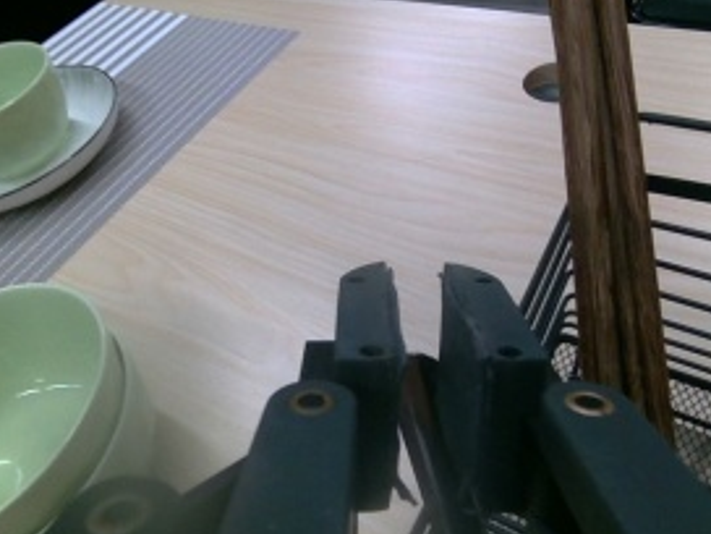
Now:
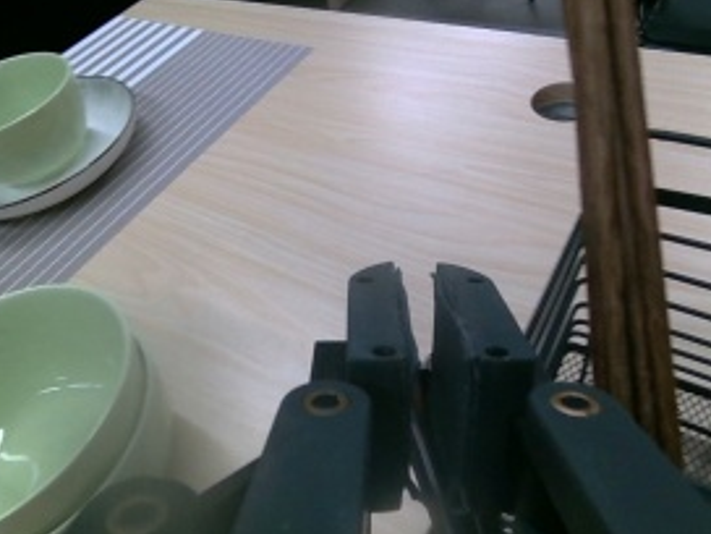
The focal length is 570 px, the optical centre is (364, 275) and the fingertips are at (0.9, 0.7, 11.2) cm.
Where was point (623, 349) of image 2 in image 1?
[613, 345]
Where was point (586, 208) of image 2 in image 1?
[573, 197]
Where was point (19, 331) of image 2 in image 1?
out of view
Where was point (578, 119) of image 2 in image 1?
[563, 102]
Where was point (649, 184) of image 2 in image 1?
[639, 171]
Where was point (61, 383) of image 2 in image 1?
[39, 385]
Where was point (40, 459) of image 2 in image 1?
[21, 462]
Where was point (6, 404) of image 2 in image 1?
out of view
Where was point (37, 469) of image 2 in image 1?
[21, 473]
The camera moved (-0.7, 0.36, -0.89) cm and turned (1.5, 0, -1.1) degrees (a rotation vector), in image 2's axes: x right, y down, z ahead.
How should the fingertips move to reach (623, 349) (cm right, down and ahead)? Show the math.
Same point in image 1: (613, 345)
Lens distortion: small
Without the rotation = (613, 345) rotated by (-1.5, 0, 1.1) degrees = (612, 365)
Parallax in y = 365 - 349 = 16 px
Pixels from centre = 365 - 275 = 90 px
Depth = (focal length * move down - pixels from centre * move ahead) / parallax = (570 * 0.36 - 90 * (-0.89)) / 16 = (205.2 - (-80.1)) / 16 = 285.3 / 16 = 17.8 cm
Right of the camera = (x - centre x) * depth / focal length = (623 - 364) * 17.8 / 570 = 8.1 cm
Down from the camera = (y - centre y) * depth / focal length = (349 - 275) * 17.8 / 570 = 2.3 cm
From the fingertips = (right, down, depth) - fingertips = (8.1, 2.3, 17.8) - (0.9, 0.7, 11.2) = (7.2, 1.6, 6.6) cm
Between the fingers? no
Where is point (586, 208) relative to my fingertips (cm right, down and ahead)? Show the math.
Same point in image 1: (573, 197)
Lens distortion: small
Without the rotation = (573, 197) rotated by (-1.5, 0, 1.1) degrees = (574, 216)
Parallax in x = 574 - 586 = -12 px
Pixels from centre = 574 - 364 = 210 px
Depth = (focal length * move right - pixels from centre * move ahead) / parallax = (570 * (-0.7) - 210 * (-0.89)) / (-12) = (-399 - (-186.9)) / (-12) = -212.1 / (-12) = 17.7 cm
Right of the camera = (x - centre x) * depth / focal length = (586 - 364) * 17.7 / 570 = 6.9 cm
Down from the camera = (y - centre y) * depth / focal length = (208 - 275) * 17.7 / 570 = -2.1 cm
From the fingertips = (right, down, depth) - fingertips = (6.9, -2.1, 17.7) - (0.9, 0.7, 11.2) = (6.0, -2.8, 6.5) cm
Between the fingers? no
